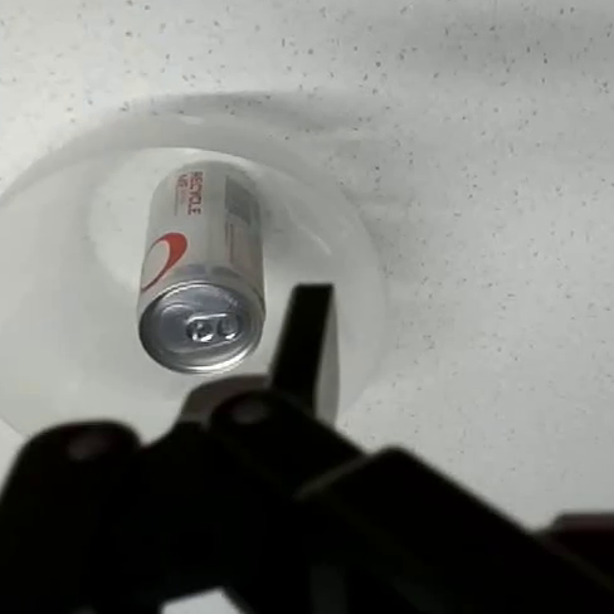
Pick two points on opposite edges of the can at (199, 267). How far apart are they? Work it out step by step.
Actual size ≈ 5.3 cm
Endpoints: (142, 267), (262, 267)
Size in pixels = 262 − 142 = 120 px
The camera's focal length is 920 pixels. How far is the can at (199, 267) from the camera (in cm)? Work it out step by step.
Distance from the camera = focal length × actual size / size in pixels = 920 × 5.3 / 120 = 40.6 cm
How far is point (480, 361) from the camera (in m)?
0.591
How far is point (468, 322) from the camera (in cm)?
57.1
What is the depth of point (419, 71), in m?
0.472
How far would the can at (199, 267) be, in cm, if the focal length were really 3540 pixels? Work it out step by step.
Distance from the camera = focal length × actual size / size in pixels = 3540 × 5.3 / 120 = 156.3 cm
